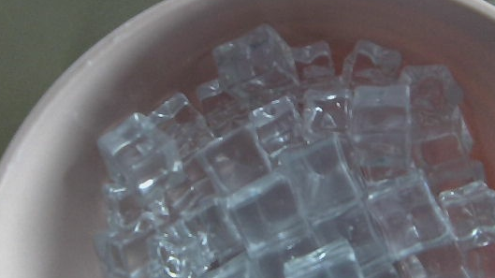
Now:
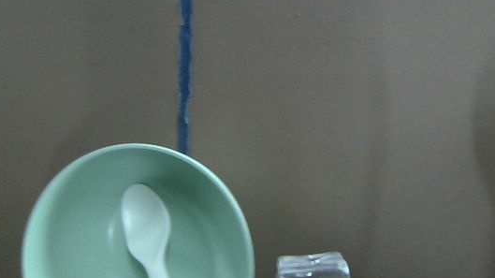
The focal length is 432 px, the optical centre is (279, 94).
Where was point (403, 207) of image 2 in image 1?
out of view
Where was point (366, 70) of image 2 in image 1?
out of view
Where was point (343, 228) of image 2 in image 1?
out of view
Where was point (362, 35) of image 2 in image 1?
out of view
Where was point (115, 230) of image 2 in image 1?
out of view
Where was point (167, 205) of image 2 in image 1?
out of view
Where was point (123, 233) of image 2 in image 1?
out of view
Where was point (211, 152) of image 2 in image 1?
out of view
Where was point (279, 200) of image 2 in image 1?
out of view
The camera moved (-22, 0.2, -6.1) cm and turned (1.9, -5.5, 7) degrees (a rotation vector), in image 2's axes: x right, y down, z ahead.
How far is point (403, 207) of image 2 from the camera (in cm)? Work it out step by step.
In image 1: out of view, so can't triangulate
Estimated depth ≈ 29.3 cm
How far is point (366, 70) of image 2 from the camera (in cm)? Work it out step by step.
In image 1: out of view, so can't triangulate
Estimated depth ≈ 29.9 cm
